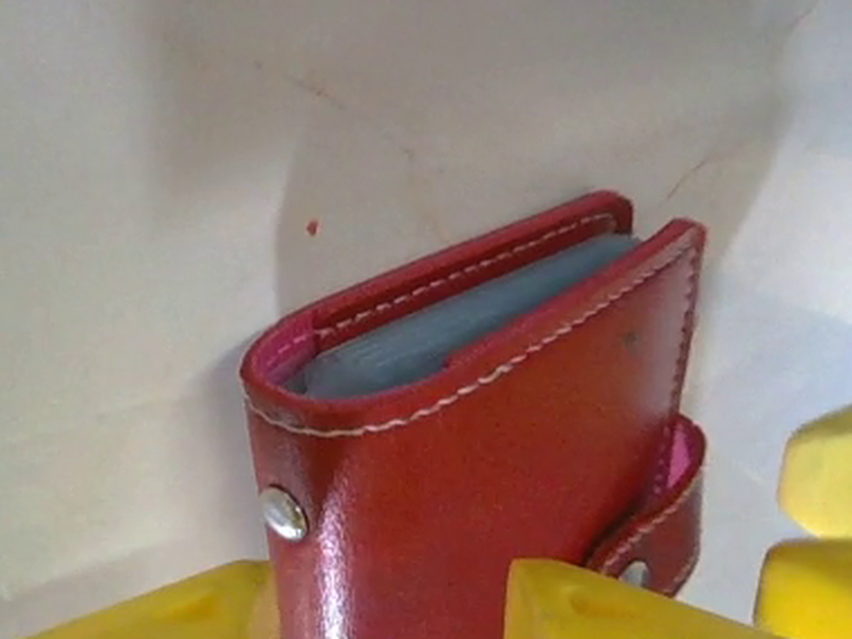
Quick check: fingertips to the card holder seen at (445, 483), along the approach axis, how far? I need it in millimetres. No need to be exact.
Answer: 10
sideways and vertical correction to aim the gripper at the card holder seen at (445, 483)? I need it in millimetres. No need to be exact.
Answer: 6 right / 8 up
